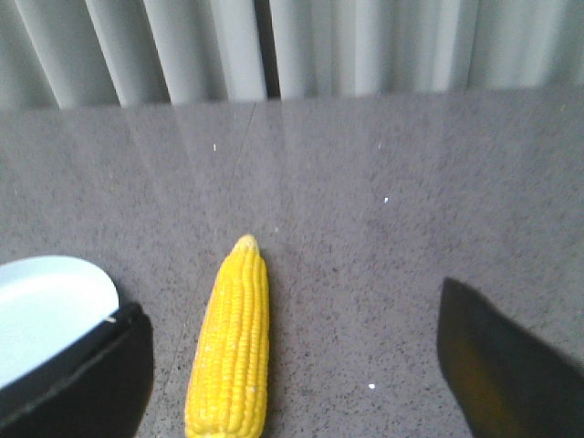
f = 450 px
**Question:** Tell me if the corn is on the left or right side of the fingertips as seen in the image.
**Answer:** left

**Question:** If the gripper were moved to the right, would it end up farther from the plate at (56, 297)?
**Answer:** Yes

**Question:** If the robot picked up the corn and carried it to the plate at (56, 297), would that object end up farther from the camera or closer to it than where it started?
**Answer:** farther

